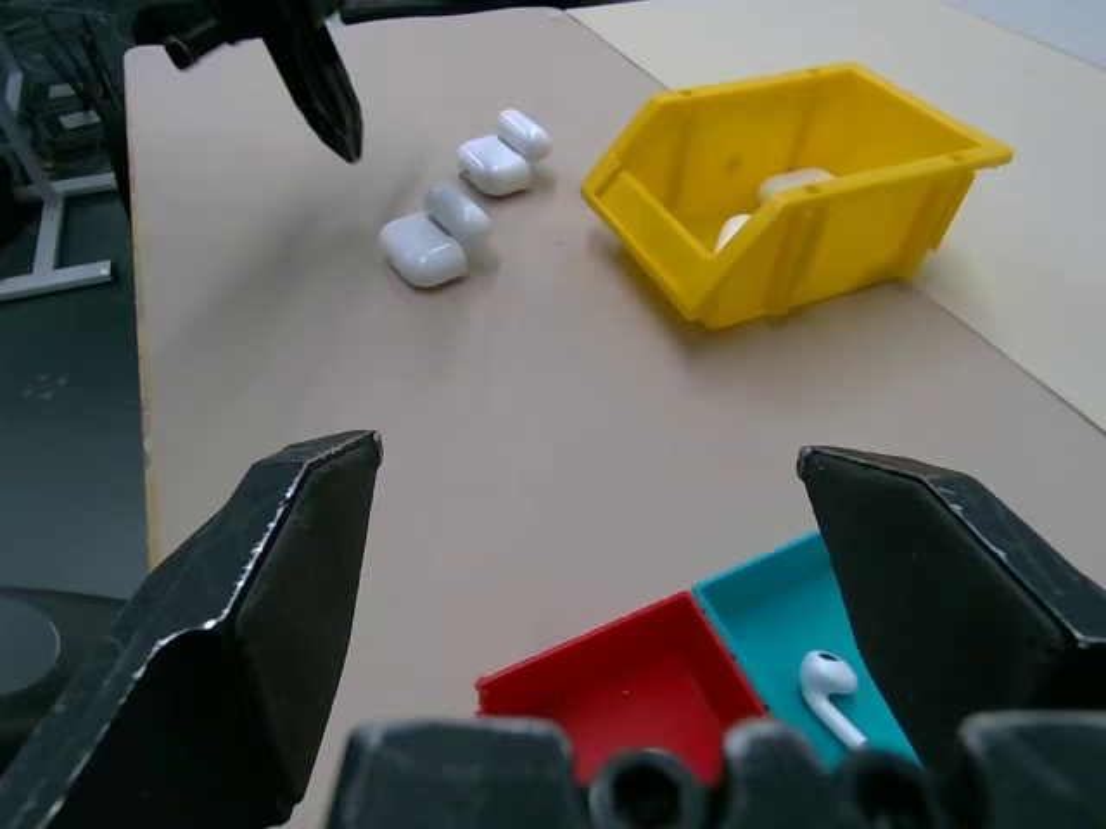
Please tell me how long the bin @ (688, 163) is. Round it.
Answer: 7 in.
